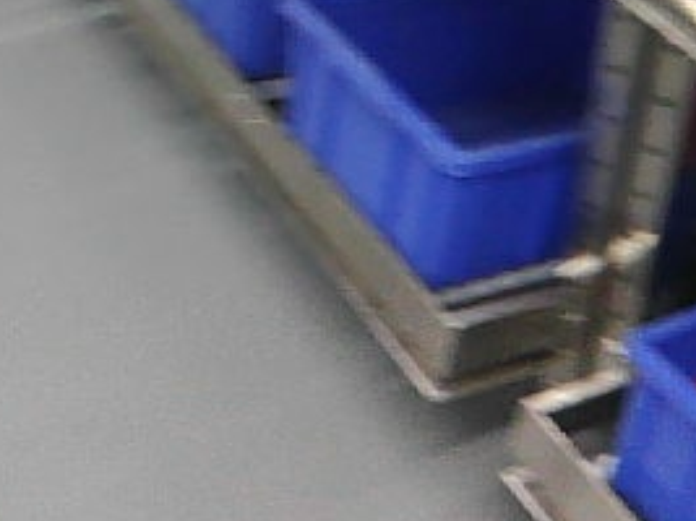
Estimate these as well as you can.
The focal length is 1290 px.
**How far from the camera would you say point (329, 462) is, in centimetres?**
about 153.8 cm

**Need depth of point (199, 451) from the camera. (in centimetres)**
about 155.4 cm

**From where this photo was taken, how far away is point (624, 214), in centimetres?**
about 114.3 cm

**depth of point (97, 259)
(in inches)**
about 71.1 in

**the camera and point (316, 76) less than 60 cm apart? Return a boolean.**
false

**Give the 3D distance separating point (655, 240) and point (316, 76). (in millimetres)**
about 417 mm

